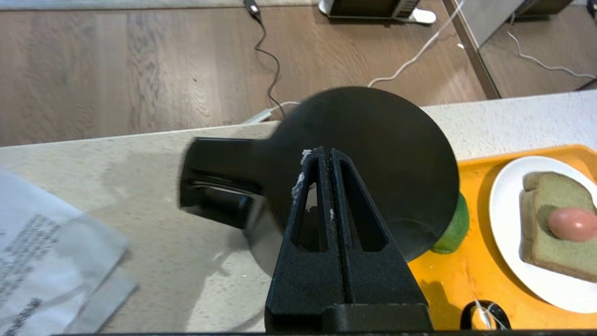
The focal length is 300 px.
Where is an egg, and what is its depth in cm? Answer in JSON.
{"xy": [571, 220], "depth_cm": 36.7}
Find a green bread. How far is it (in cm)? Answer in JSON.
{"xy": [448, 243], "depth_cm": 33.6}
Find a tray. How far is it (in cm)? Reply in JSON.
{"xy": [463, 276], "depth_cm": 37.2}
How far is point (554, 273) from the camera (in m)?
0.386
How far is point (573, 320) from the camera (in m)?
0.380
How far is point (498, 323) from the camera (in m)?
0.279
